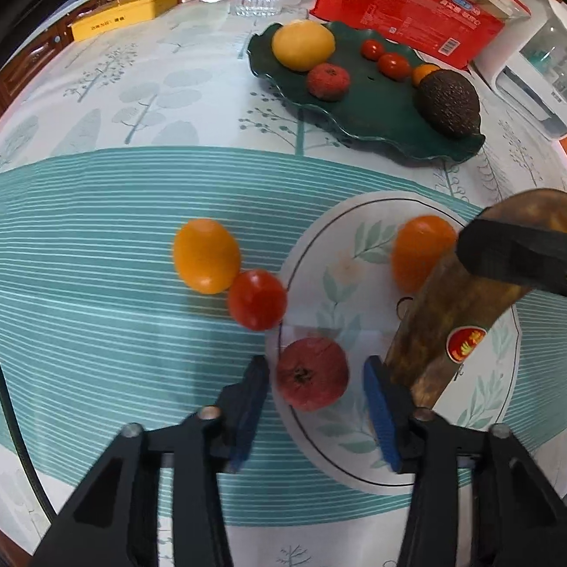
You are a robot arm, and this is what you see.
From the viewpoint of this photo, the red fruit located at [311, 382] is 0.116 m away.
The vector from the small orange fruit located at [207, 255] to the white round mat located at [344, 271] has a length of 0.077 m.
Width-wise, the cherry tomato located at [257, 299] comes in at 0.027 m.
The small orange fruit located at [207, 255] appears at a camera distance of 0.110 m.
Of the white round mat located at [344, 271] and the tangerine located at [423, 253], the camera is closer to the tangerine.
